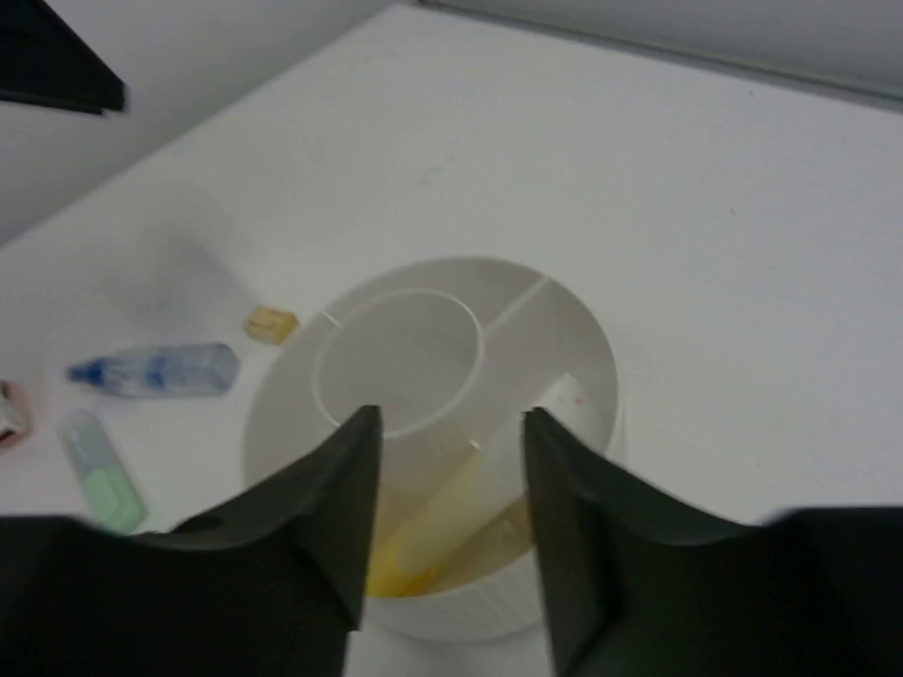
Q: Do you know how far the fingertips are from the bowl seen at x=452, y=610?
(a) 3.6 cm
(b) 6.9 cm
A: b
